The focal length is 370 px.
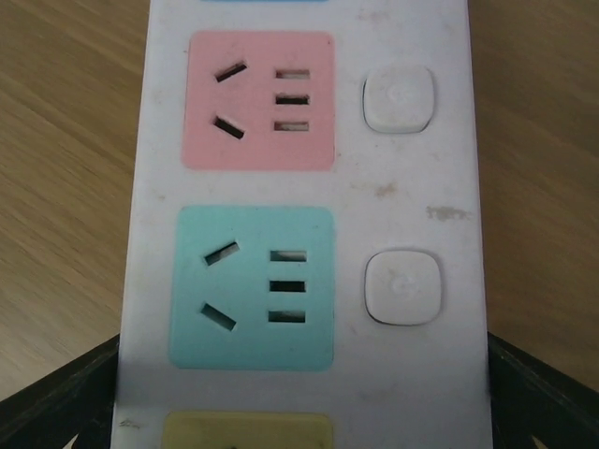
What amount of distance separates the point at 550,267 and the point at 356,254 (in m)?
0.064

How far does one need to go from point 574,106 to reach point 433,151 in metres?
0.063

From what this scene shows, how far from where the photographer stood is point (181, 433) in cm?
7.0

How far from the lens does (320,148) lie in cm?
7.8

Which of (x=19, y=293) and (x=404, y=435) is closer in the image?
(x=404, y=435)

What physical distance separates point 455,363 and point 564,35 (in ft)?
0.350

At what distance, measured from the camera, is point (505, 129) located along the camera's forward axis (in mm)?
107

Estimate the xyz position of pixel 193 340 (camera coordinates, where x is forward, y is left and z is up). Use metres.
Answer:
(0.073, 0.021, -0.023)

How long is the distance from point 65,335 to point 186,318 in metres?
0.056

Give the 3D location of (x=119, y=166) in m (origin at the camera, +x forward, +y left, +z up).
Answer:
(0.111, 0.055, 0.018)

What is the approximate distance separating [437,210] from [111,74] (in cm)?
10.7

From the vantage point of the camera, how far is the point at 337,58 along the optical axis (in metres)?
0.081

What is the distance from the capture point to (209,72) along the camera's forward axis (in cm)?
8.1

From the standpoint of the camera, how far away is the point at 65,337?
4.12 inches

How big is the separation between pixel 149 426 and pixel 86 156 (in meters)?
0.082

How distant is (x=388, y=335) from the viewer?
0.073 m

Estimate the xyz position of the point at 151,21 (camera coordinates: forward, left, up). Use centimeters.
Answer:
(8.5, 3.5, 4.8)

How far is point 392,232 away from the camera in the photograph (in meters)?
0.076

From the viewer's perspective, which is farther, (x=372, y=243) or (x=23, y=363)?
(x=23, y=363)

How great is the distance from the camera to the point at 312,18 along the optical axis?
0.084m

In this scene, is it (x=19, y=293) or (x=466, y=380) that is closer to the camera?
(x=466, y=380)
